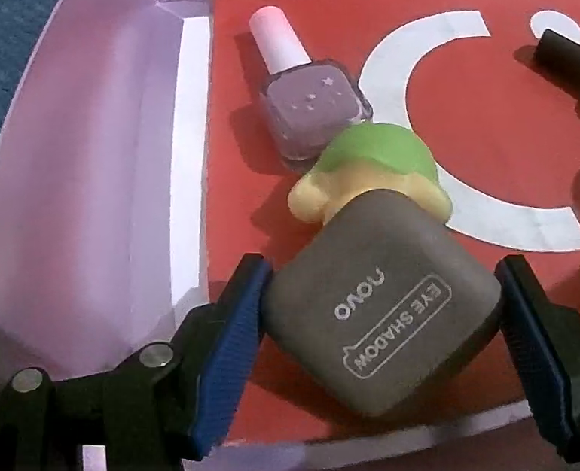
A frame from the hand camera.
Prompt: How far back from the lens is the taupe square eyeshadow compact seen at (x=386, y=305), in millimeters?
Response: 101 millimeters

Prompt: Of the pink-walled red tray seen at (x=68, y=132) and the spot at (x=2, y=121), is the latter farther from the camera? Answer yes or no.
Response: yes

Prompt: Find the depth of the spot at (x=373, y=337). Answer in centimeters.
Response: 10.0 centimeters

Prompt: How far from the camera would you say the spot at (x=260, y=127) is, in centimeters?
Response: 17.8 centimeters

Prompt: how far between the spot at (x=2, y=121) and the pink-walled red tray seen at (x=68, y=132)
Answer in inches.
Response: 3.8 inches

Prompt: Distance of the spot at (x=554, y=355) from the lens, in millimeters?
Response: 75 millimeters

